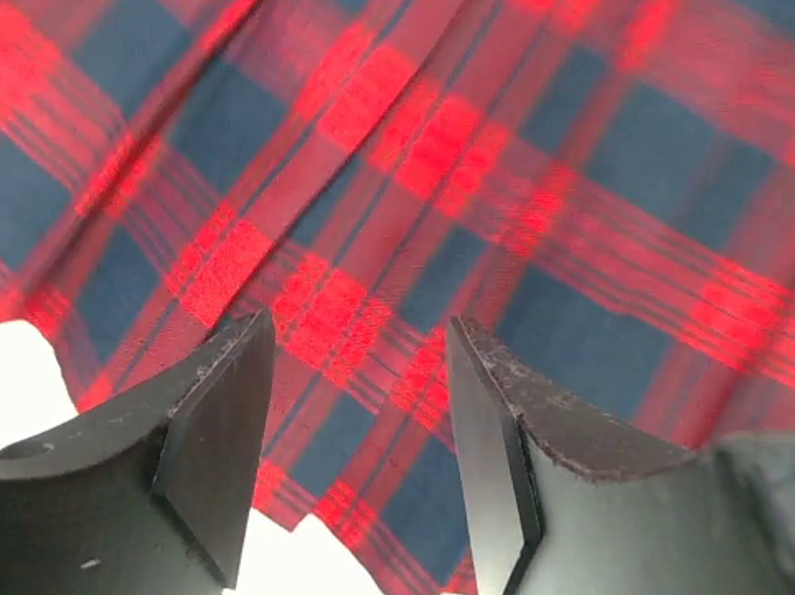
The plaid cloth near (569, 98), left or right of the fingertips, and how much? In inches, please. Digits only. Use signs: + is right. 3.0
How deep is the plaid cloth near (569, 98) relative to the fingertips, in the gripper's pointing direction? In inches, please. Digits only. 4.4
